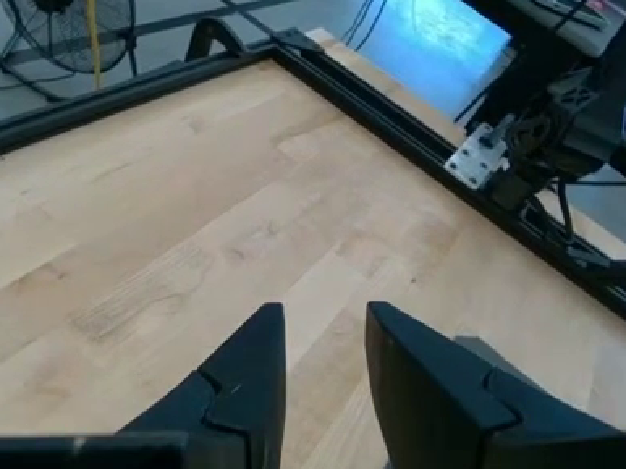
distance camera the spot at x=330, y=178

23.4 inches or so.

Let me know the depth of the spot at x=181, y=390.

It's roughly 2.7 inches from the lens.

Is the spot at x=196, y=290 farther from the camera than the spot at x=162, y=28, or is it the other way around?

The spot at x=162, y=28 is further away.

How far into the scene is the spot at x=389, y=4, counting from the camera?

It's about 143.5 inches away.

Tell me the distance from the viewpoint to the spot at x=18, y=131.

Maybe 17.0 inches.

how far away is the spot at x=78, y=136 from the camera in this shot

Estimated at 18.7 inches.

